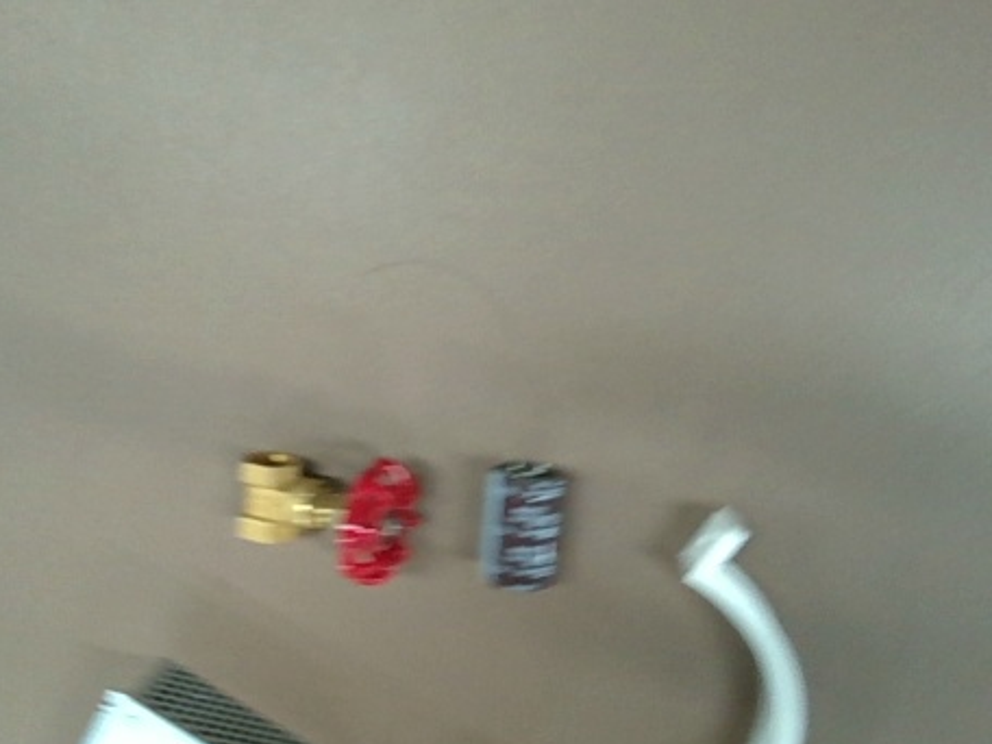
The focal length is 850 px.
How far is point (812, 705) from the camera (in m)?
0.36
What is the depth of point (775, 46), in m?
0.29
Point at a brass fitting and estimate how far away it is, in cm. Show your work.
Pixel: (286, 501)
Edge pixels: (290, 455), (290, 540)
Span in the image = 540 − 455 = 85 px
Actual span ≈ 3.5 cm
Distance from the camera = focal length × actual span ÷ span in the image = 850 × 3.5 ÷ 85 = 35.0 cm
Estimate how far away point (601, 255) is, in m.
0.32
